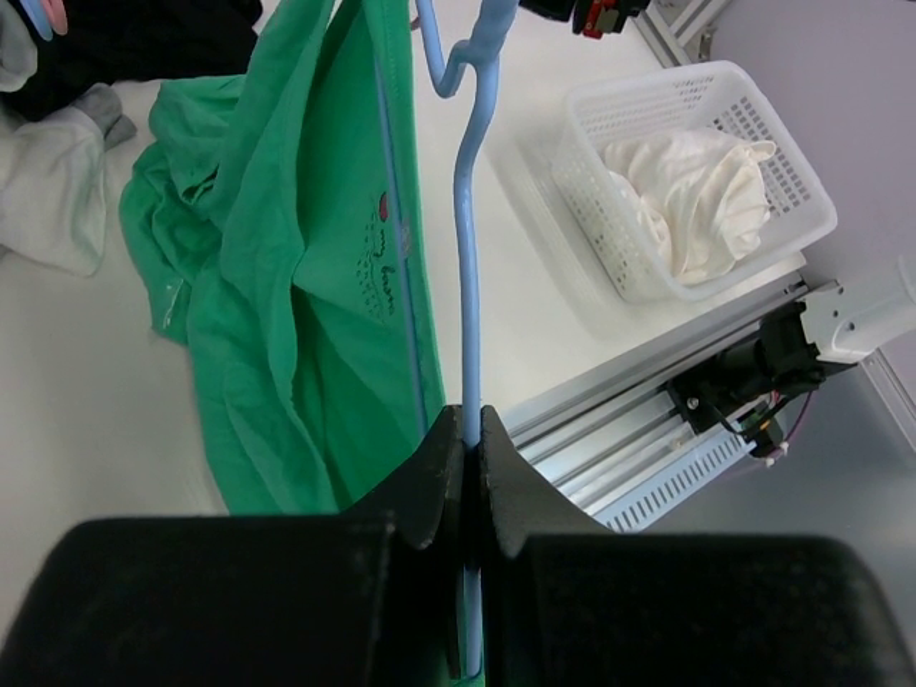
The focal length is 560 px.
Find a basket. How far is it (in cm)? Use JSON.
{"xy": [713, 93], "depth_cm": 75.4}
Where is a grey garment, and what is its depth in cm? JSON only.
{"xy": [100, 103], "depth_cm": 48.0}
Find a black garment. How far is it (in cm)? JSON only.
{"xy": [119, 39], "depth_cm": 49.3}
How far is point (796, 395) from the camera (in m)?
0.584
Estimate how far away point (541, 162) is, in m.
0.688
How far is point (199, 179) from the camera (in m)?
0.435
